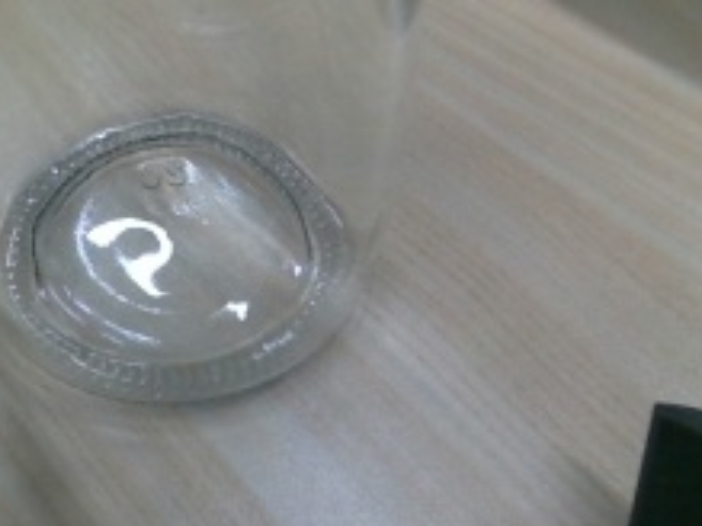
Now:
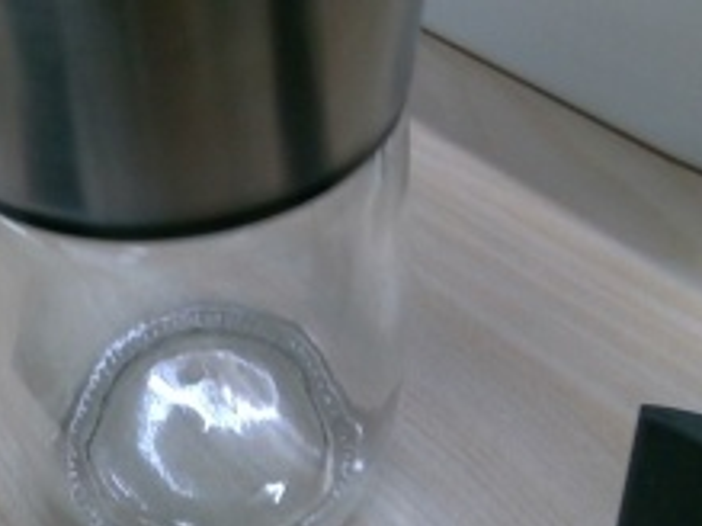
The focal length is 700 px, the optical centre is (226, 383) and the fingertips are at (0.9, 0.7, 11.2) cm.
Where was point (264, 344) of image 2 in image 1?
[237, 156]
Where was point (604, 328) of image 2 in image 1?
[630, 148]
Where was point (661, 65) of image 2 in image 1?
out of view
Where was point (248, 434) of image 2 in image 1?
[217, 246]
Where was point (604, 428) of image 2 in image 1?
[626, 252]
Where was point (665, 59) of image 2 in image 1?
out of view
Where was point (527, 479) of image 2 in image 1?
[538, 303]
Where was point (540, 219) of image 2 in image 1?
[561, 32]
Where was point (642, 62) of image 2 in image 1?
out of view
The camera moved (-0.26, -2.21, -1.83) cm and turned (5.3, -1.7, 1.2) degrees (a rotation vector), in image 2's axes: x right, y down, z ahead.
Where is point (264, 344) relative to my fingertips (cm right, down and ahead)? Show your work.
In image 1: (237, 156)
Lens distortion: small
With the camera's turn undone = (237, 156) rotated by (-5.3, 1.7, -1.2) degrees = (253, 225)
Shift in y = 225 − 344 = -119 px
Pixels from centre = 225 − 383 = -158 px
Depth = (focal length × move down − pixels from centre × move ahead) ÷ shift = (700 × (-2.21) − (-158) × (-1.83)) ÷ (-119) = (-1547 − 289.14) ÷ (-119) = -1836.14 ÷ (-119) = 15.4 cm
Right of the camera = (x − centre x) × depth ÷ focal length = (264 − 226) × 15.4 ÷ 700 = 0.8 cm
Down from the camera = (y − centre y) × depth ÷ focal length = (344 − 383) × 15.4 ÷ 700 = -0.9 cm
From the fingertips = (right, down, depth) − fingertips = (0.8, -0.9, 15.4) − (0.9, 0.7, 11.2) = (-0.1, -1.6, 4.2) cm
Between the fingers? no
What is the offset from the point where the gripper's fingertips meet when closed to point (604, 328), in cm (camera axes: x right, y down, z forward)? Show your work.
In image 1: (630, 148)
Lens distortion: small
With the camera's turn undone = (630, 148) rotated by (-5.3, 1.7, -1.2) degrees = (642, 206)
Shift in y = 206 − 328 = -122 px
Pixels from centre = 206 − 383 = -177 px
Depth = (focal length × move down − pixels from centre × move ahead) ÷ shift = (700 × (-2.21) − (-177) × (-1.83)) ÷ (-122) = (-1547 − 323.91) ÷ (-122) = -1870.91 ÷ (-122) = 15.3 cm
Right of the camera = (x − centre x) × depth ÷ focal length = (604 − 226) × 15.3 ÷ 700 = 8.3 cm
Down from the camera = (y − centre y) × depth ÷ focal length = (328 − 383) × 15.3 ÷ 700 = -1.2 cm
From the fingertips = (right, down, depth) − fingertips = (8.3, -1.2, 15.3) − (0.9, 0.7, 11.2) = (7.4, -1.9, 4.1) cm
Between the fingers? no
